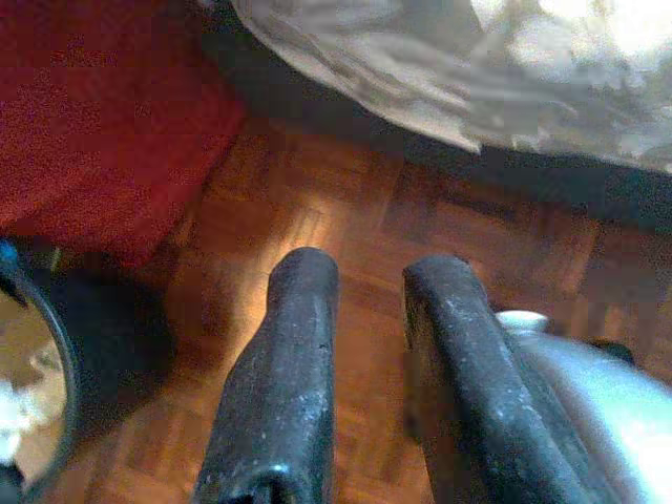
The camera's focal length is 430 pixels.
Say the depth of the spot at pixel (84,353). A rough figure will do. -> Maybe 0.45 m.
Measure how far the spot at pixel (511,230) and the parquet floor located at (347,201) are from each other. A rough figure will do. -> That's roughly 0.26 m.
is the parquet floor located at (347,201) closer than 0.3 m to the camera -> nope
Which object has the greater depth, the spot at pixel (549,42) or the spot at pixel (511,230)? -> Farther: the spot at pixel (511,230)
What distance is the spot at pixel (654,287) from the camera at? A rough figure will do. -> I'd say 0.63 m.
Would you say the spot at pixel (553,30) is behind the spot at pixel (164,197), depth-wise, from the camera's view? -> nope
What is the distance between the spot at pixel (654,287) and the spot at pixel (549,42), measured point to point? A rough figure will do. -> My estimate is 0.51 m.
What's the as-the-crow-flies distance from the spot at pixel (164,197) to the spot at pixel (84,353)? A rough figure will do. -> It's about 0.28 m.
